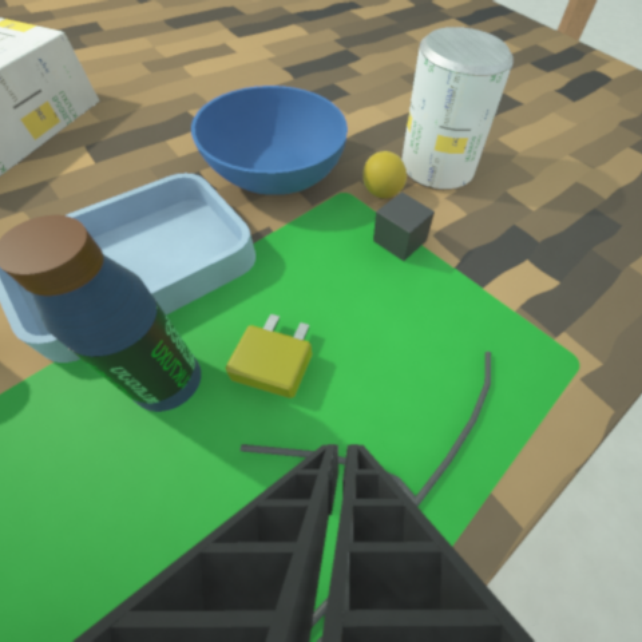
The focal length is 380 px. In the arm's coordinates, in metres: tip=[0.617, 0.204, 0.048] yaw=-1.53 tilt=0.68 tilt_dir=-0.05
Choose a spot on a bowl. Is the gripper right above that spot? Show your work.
Bowl: pixel (270, 138)
Going straight down, the gripper lands at: (341, 498)
Gap right in the picture: about -0.084 m
Gap up in the picture: about 0.326 m
Picture right, in the arm's axes = (cos(yaw), sin(yaw)) = (cos(-1.53), sin(-1.53)) = (0.041, -0.999)
Picture up, in the arm's axes = (-sin(yaw), cos(yaw)) = (0.999, 0.041)
Move = gap right * picture right + gap up * picture up = -0.084 * (0.041, -0.999) + 0.326 * (0.999, 0.041) = (0.322, 0.097) m
Goal = tip + move = (0.617, 0.204) + (0.322, 0.097) = (0.939, 0.301) m
Length of the move = sqrt(0.322^2 + 0.097^2) = 0.336 m
Lined up (within 0.02 m)? 0.336 >= 0.02, so no
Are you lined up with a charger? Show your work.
Charger: pixel (270, 359)
Going straight down, the gripper lands at: (341, 498)
Gap right in the picture: about -0.048 m
Gap up in the picture: about 0.077 m
Picture right, in the arm's axes = (cos(yaw), sin(yaw)) = (cos(-1.53), sin(-1.53)) = (0.041, -0.999)
Picture up, in the arm's axes = (-sin(yaw), cos(yaw)) = (0.999, 0.041)
Move = gap right * picture right + gap up * picture up = -0.048 * (0.041, -0.999) + 0.077 * (0.999, 0.041) = (0.075, 0.051) m
Goal = tip + move = (0.617, 0.204) + (0.075, 0.051) = (0.692, 0.255) m
Length of the move = sqrt(0.075^2 + 0.051^2) = 0.091 m
Lined up (within 0.02 m)? 0.091 >= 0.02, so no
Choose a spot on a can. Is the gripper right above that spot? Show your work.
Can: pixel (454, 104)
Going straight down, the gripper lands at: (341, 498)
Gap right in the picture: about 0.076 m
Gap up in the picture: about 0.272 m
Picture right, in the arm's axes = (cos(yaw), sin(yaw)) = (cos(-1.53), sin(-1.53)) = (0.041, -0.999)
Picture up, in the arm's axes = (-sin(yaw), cos(yaw)) = (0.999, 0.041)
Move = gap right * picture right + gap up * picture up = 0.076 * (0.041, -0.999) + 0.272 * (0.999, 0.041) = (0.275, -0.065) m
Goal = tip + move = (0.617, 0.204) + (0.275, -0.065) = (0.892, 0.139) m
Length of the move = sqrt(0.275^2 + (-0.065)^2) = 0.283 m
Lined up (within 0.02 m)? 0.283 >= 0.02, so no
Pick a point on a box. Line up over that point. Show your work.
Box: pixel (7, 99)
Going straight down, the gripper lands at: (341, 498)
Gap right in the picture: about -0.296 m
Gap up in the picture: about 0.301 m
Picture right, in the arm's axes = (cos(yaw), sin(yaw)) = (cos(-1.53), sin(-1.53)) = (0.041, -0.999)
Picture up, in the arm's axes = (-sin(yaw), cos(yaw)) = (0.999, 0.041)
Move = gap right * picture right + gap up * picture up = -0.296 * (0.041, -0.999) + 0.301 * (0.999, 0.041) = (0.289, 0.308) m
Goal = tip + move = (0.617, 0.204) + (0.289, 0.308) = (0.906, 0.512) m
Length of the move = sqrt(0.289^2 + 0.308^2) = 0.422 m
Lined up before the move (within 0.02 m)? 0.422 >= 0.02, so no
